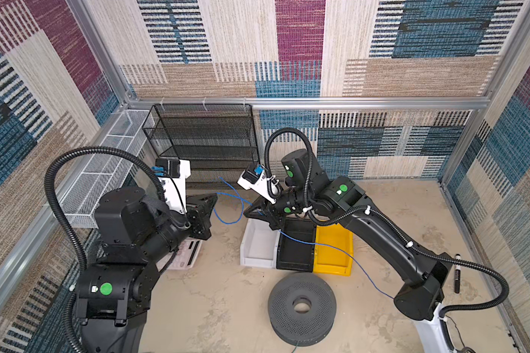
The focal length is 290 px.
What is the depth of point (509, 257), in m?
0.913
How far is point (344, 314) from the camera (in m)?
0.875
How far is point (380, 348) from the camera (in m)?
0.814
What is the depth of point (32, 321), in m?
0.609
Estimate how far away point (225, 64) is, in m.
0.883
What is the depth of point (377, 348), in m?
0.814
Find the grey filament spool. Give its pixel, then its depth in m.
(292, 327), 0.784 m
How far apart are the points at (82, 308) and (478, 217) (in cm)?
118.5
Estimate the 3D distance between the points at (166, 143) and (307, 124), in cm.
54.9
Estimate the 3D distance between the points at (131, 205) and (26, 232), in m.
0.400
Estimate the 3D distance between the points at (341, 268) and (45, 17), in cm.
100.2
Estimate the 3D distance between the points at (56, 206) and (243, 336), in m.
0.603
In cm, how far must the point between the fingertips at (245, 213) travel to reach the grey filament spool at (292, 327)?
34.5
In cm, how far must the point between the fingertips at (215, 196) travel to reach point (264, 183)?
10.4
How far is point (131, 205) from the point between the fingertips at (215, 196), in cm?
21.3
